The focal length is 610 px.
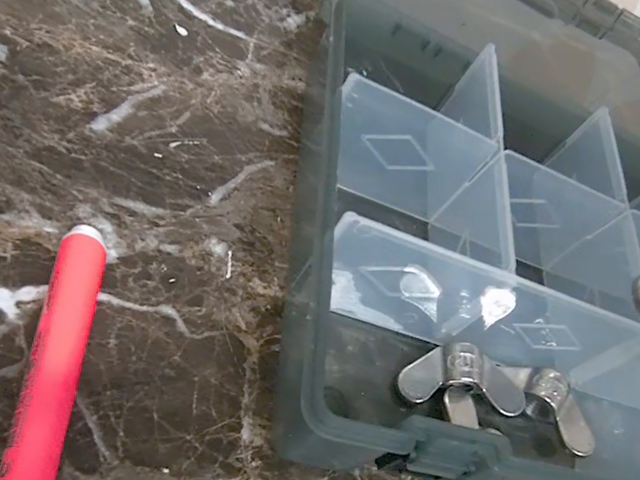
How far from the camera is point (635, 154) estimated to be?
1.140ft

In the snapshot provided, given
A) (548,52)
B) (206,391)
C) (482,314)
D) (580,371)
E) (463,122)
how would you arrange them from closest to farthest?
(206,391) → (482,314) → (580,371) → (463,122) → (548,52)

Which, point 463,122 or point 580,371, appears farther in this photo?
point 463,122

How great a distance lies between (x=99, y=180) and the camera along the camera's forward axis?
9.63 inches

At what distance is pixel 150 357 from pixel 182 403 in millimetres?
19

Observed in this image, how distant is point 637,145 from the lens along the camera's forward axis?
1.130ft

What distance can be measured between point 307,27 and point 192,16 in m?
0.066

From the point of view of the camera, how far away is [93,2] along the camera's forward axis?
0.956 ft

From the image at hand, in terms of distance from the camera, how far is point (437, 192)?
0.291 m

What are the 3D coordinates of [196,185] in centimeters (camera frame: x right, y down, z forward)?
(-5.2, -1.9, 26.3)

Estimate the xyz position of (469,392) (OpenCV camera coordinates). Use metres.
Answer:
(0.063, 0.061, 0.253)

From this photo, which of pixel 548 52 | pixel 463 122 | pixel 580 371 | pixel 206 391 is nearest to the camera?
pixel 206 391

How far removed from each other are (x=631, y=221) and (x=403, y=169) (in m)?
0.107

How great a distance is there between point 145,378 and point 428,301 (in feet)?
0.363

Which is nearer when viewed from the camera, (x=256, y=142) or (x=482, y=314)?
(x=482, y=314)

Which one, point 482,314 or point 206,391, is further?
point 482,314

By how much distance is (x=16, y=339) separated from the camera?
0.199m

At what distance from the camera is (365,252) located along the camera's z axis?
218 mm

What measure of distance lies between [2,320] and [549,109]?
0.899 feet

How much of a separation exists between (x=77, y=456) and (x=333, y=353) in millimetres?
104

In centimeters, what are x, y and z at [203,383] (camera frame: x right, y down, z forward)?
(-4.2, 5.0, 21.8)

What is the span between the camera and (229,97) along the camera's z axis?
11.75 inches

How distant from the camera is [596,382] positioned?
26.8cm
